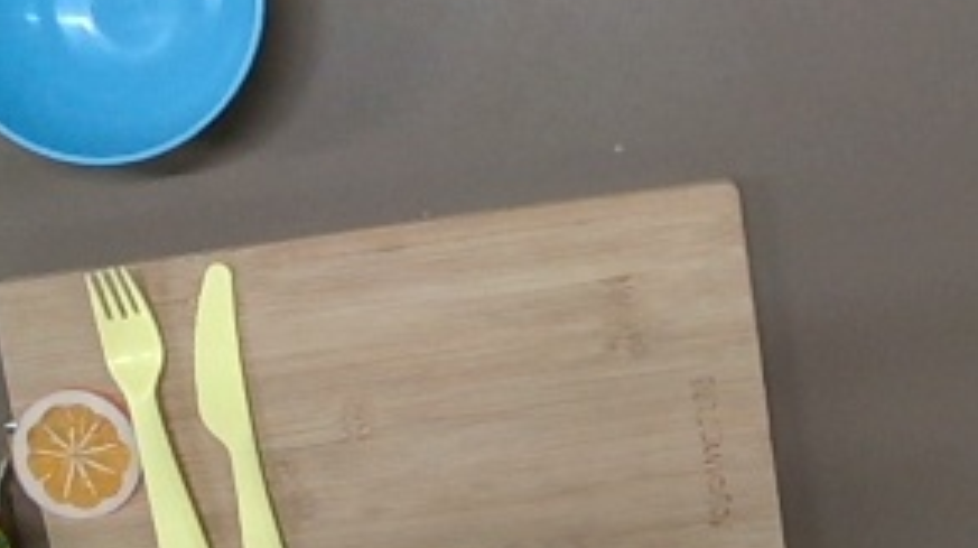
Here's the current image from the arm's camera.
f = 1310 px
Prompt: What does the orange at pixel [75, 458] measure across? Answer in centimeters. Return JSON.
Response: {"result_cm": 5.5}

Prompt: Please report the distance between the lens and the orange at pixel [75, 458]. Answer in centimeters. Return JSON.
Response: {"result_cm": 57.1}

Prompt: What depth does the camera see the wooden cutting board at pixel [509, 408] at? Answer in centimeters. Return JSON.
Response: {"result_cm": 57.0}

